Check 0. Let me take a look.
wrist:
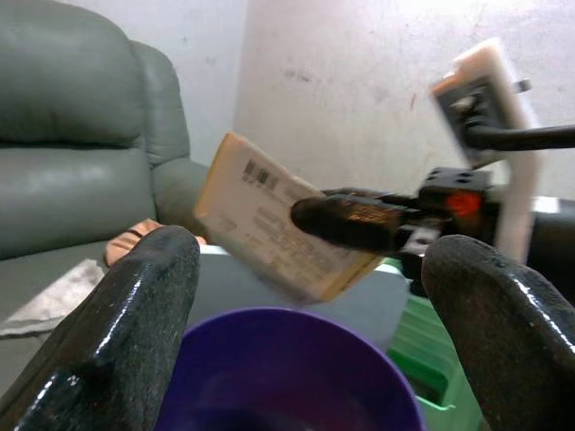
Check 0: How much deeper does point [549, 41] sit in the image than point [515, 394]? ~78.2 cm.
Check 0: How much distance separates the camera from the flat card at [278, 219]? ~23.0 cm.
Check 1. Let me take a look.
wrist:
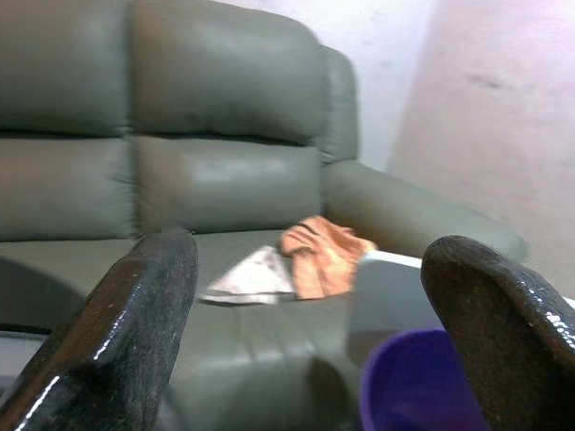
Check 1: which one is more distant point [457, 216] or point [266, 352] Point [457, 216].
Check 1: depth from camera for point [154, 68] ~88.2 cm.
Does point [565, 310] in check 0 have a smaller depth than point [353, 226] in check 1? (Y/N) Y.
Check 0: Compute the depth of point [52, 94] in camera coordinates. ~86.8 cm.
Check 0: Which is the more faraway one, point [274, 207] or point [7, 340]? Point [7, 340].
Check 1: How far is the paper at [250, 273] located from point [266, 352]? ~22.0 cm.
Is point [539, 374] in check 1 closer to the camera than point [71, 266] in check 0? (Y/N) Y.
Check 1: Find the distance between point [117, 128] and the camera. ~89.6 cm.
